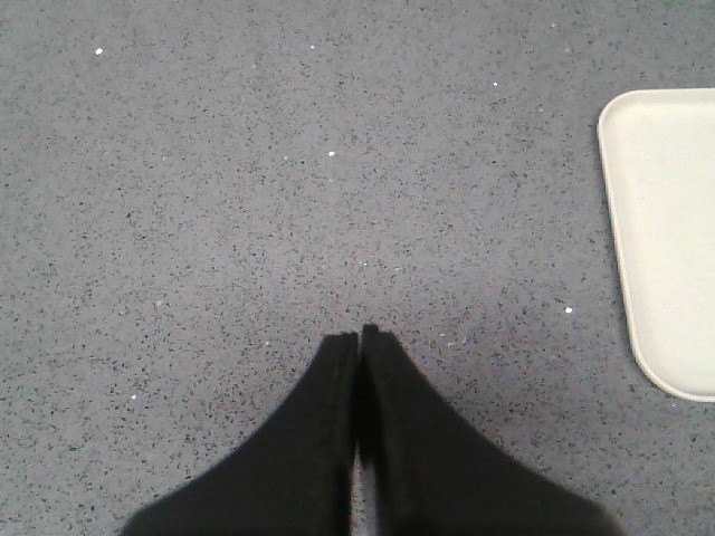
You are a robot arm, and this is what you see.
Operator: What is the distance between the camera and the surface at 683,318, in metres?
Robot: 0.348 metres or so.
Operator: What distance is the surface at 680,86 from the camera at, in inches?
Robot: Close to 16.5 inches.
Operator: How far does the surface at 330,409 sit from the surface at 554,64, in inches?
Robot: Estimated: 16.7 inches.
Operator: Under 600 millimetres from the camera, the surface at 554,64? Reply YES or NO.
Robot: YES.
